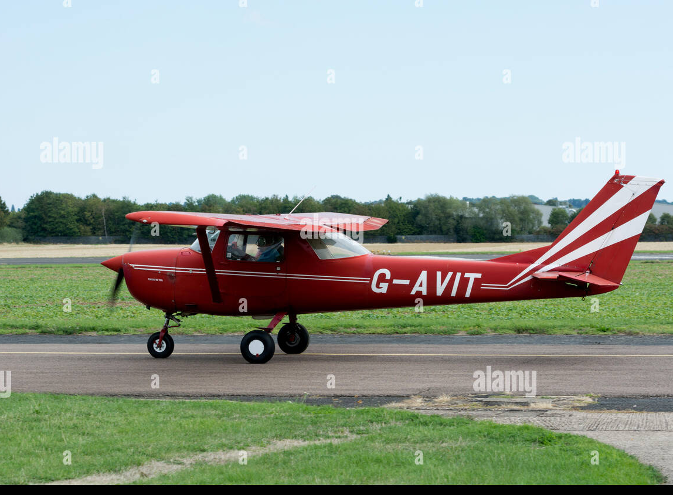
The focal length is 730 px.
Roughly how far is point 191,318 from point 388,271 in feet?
30.7

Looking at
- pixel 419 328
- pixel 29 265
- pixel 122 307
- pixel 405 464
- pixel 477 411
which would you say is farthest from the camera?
pixel 29 265

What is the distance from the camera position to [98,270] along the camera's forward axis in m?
50.2

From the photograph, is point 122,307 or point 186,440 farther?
point 122,307

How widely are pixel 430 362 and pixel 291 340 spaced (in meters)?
3.25

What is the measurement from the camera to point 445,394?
11.0 m

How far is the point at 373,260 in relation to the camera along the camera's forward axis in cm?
1473

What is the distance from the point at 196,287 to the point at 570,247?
7.47m

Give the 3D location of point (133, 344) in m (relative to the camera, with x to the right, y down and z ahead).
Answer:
(-4.82, 2.31, 17.28)

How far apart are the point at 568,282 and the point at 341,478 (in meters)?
8.68

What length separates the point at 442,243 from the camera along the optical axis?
7978 centimetres

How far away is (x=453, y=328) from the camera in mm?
18745

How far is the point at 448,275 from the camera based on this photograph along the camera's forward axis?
46.7 ft

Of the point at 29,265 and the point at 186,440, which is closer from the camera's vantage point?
the point at 186,440

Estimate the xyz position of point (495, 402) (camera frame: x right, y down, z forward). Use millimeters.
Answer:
(2281, 2222, 10479)

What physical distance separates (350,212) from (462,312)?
121ft

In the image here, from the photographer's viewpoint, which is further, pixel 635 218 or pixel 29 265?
pixel 29 265

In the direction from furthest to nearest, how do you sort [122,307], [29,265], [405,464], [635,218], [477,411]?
[29,265], [122,307], [635,218], [477,411], [405,464]

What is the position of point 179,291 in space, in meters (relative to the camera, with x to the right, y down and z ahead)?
(-3.23, 0.90, 14.94)

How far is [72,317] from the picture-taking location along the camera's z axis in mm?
22609

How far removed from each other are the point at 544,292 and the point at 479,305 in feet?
40.2

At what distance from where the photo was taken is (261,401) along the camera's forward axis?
10761 millimetres

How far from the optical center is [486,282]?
1414 cm
